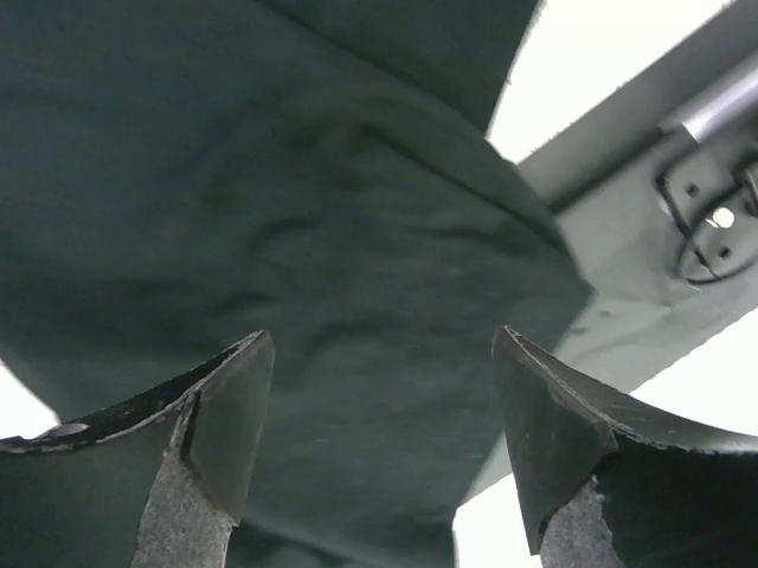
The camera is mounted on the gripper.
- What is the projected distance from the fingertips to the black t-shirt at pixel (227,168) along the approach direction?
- 4.0 inches
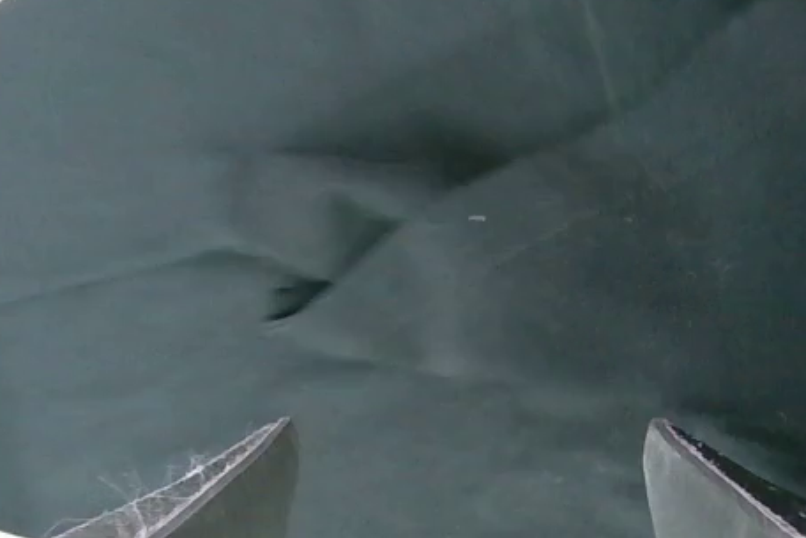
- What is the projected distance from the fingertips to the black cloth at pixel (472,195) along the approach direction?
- 2.9 inches
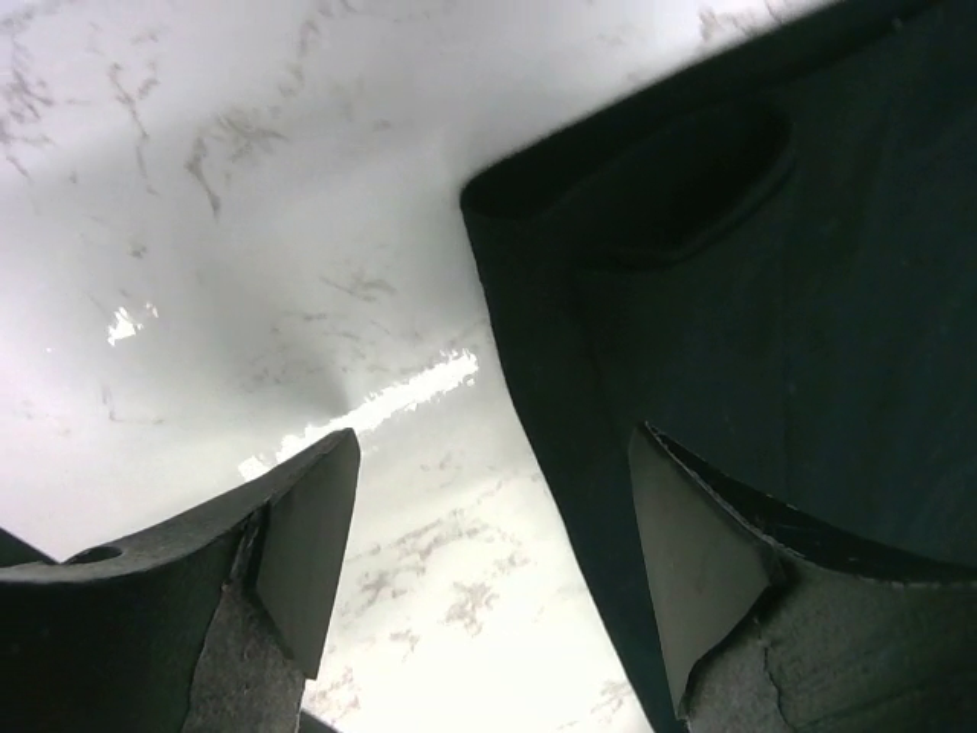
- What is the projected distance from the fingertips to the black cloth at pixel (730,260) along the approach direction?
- 1.9 inches
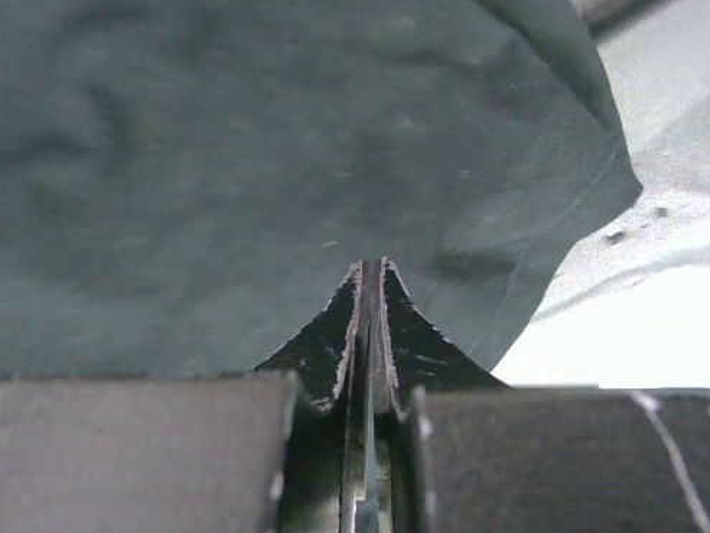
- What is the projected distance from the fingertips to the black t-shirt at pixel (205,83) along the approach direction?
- 2.0 inches
